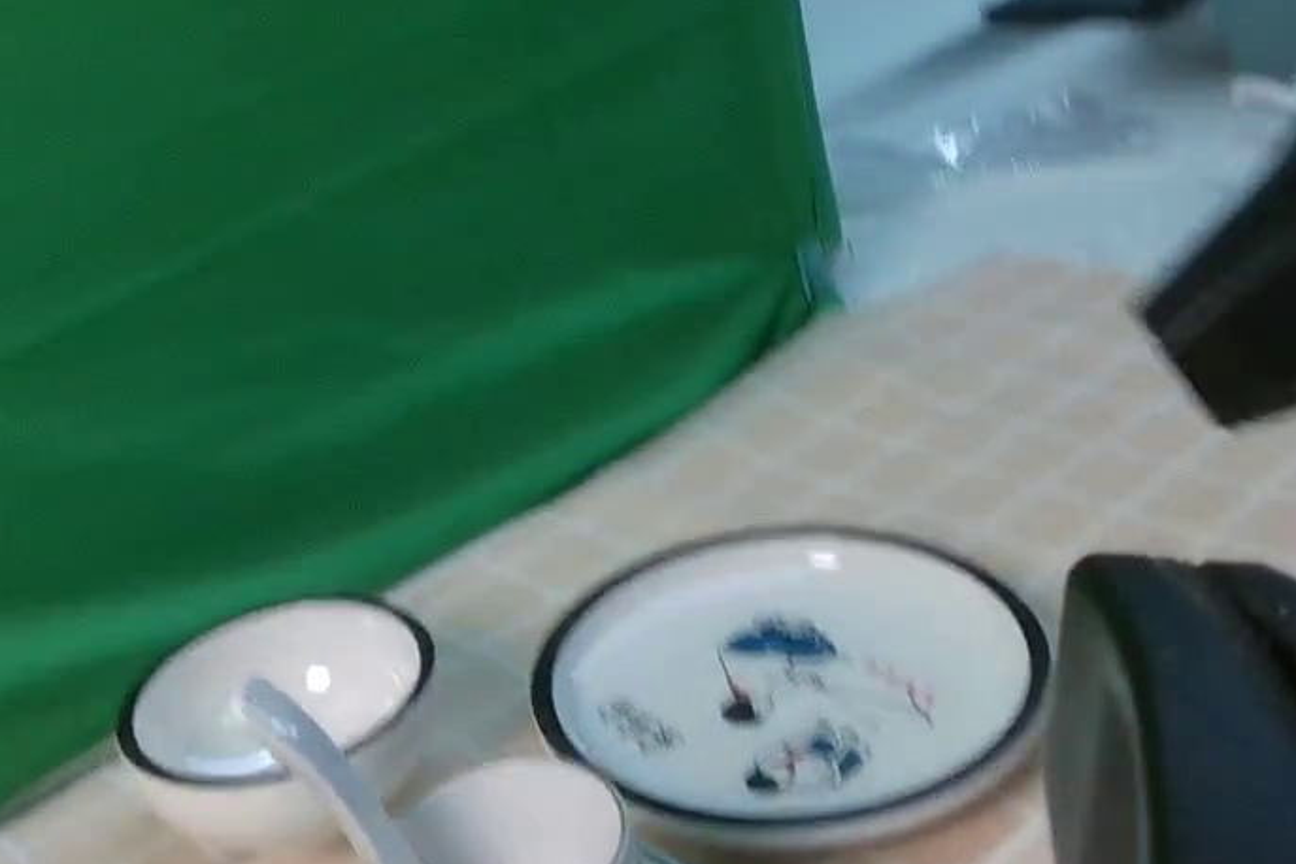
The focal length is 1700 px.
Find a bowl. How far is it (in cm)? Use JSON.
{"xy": [338, 653], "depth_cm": 64.4}
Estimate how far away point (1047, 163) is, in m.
1.224
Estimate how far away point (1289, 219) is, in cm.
33.9
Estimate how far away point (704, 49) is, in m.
0.902
